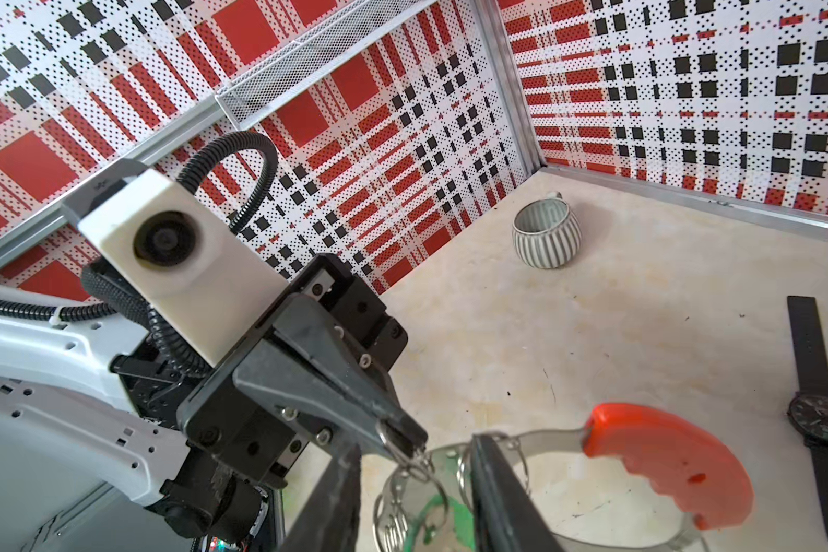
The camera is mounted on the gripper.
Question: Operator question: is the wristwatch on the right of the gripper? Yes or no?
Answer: yes

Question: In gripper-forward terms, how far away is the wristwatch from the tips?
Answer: Roughly 14.7 centimeters.

